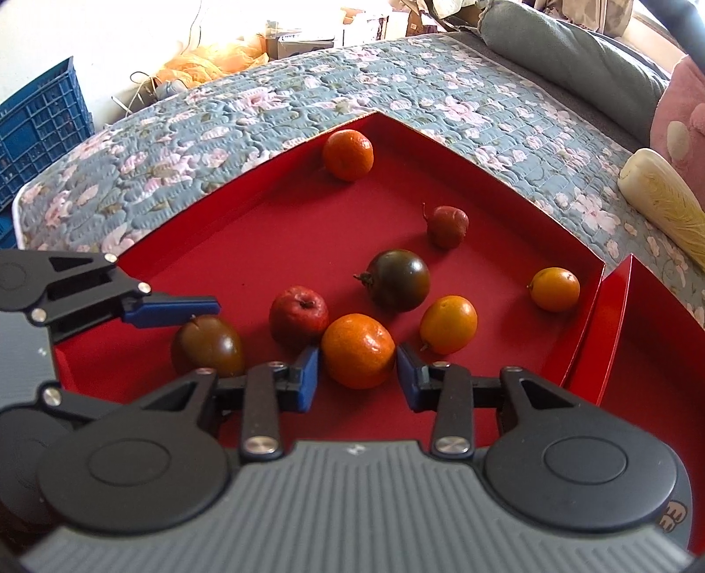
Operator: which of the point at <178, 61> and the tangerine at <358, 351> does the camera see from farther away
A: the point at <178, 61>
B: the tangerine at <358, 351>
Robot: A
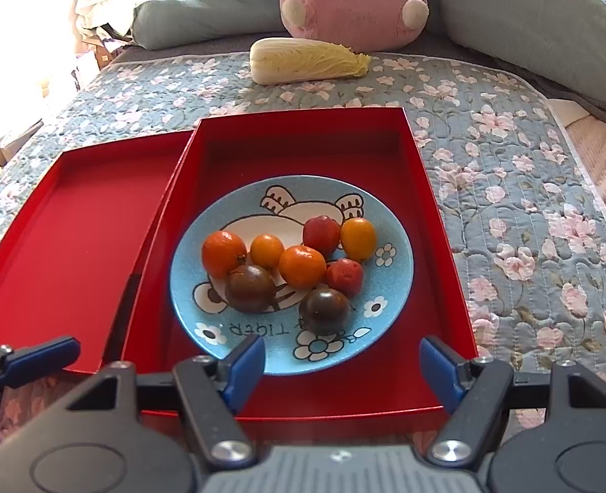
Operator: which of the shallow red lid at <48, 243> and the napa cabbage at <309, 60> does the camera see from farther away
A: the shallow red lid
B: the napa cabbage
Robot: B
